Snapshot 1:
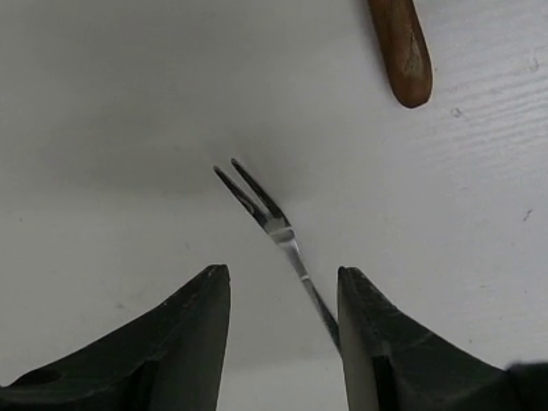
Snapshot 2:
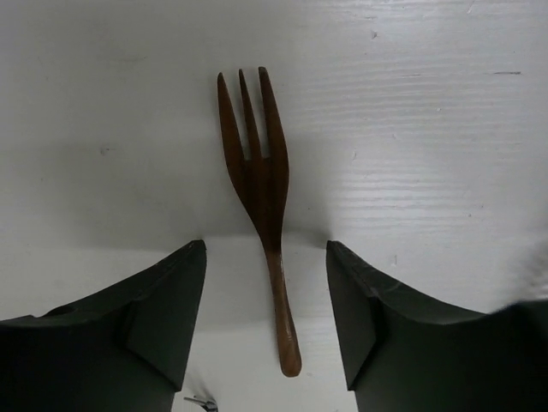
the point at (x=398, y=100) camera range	12.3 cm.
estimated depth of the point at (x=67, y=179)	13.3 cm.
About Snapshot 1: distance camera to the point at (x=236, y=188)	17.3 cm.
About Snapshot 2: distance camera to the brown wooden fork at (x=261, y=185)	13.4 cm.
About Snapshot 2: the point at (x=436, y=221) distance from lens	15.0 cm.
